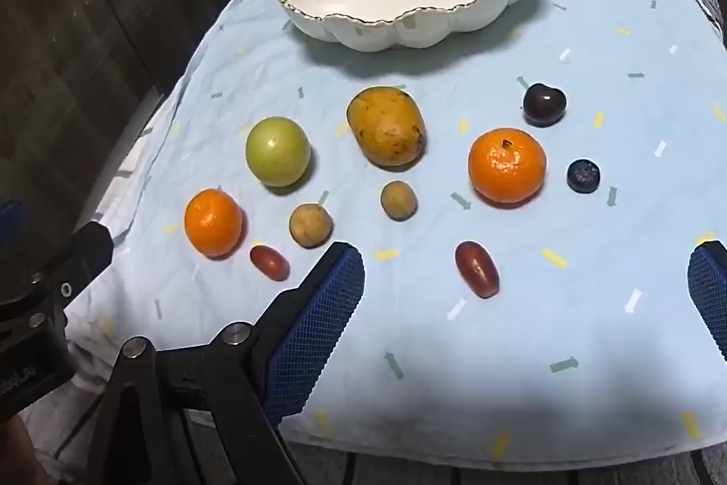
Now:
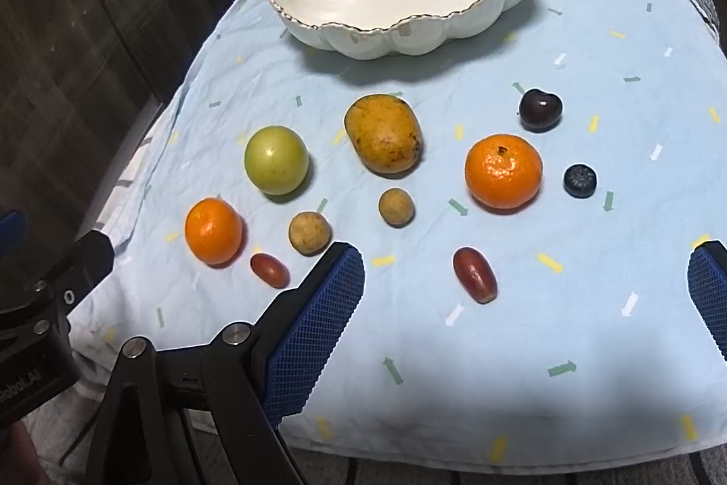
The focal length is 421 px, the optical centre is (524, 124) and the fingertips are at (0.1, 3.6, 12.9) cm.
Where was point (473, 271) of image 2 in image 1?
[476, 265]
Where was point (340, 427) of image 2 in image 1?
[339, 421]
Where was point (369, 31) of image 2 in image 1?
[373, 23]
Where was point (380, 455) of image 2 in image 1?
[380, 450]
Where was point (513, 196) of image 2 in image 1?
[517, 190]
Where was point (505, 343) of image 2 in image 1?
[508, 338]
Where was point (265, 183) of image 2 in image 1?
[266, 175]
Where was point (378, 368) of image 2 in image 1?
[378, 362]
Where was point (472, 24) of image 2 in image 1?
[477, 18]
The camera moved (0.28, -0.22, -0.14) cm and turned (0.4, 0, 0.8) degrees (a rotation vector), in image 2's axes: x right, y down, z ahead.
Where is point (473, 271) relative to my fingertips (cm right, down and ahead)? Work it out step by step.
Same point in image 1: (476, 265)
Lens distortion: small
Corrected for the turn = (476, 265) rotated by (-0.4, 0, -0.8) degrees = (478, 269)
Parallax in x = 478 - 473 = 5 px, too small to triangulate
Depth ~ 21.6 cm
Right of the camera ~ -2.7 cm
Down from the camera ~ 7.9 cm
From the fingertips = (right, down, depth) - fingertips = (-2.7, 7.9, 21.6) - (0.1, 3.6, 12.9) = (-2.8, 4.3, 8.7) cm
Between the fingers? no
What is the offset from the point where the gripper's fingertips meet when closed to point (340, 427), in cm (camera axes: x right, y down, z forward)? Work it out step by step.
Same point in image 1: (339, 421)
Lens distortion: too large to triangulate
Depth ~ 16.3 cm
Right of the camera ~ -9.7 cm
Down from the camera ~ 16.0 cm
From the fingertips = (right, down, depth) - fingertips = (-9.7, 16.0, 16.3) - (0.1, 3.6, 12.9) = (-9.8, 12.4, 3.4) cm
Between the fingers? no
